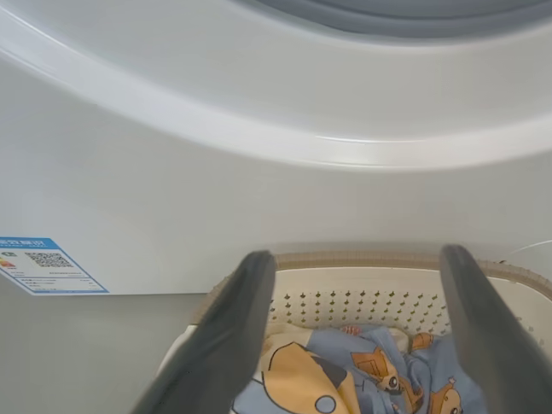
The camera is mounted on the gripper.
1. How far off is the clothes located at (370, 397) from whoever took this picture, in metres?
0.306 m
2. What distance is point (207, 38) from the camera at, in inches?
7.9 in
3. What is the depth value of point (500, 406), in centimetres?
6.4 cm
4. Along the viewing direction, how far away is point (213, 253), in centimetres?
35.1 cm
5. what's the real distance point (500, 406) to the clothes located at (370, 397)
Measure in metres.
0.265 m
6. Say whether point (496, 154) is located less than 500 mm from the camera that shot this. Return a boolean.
True
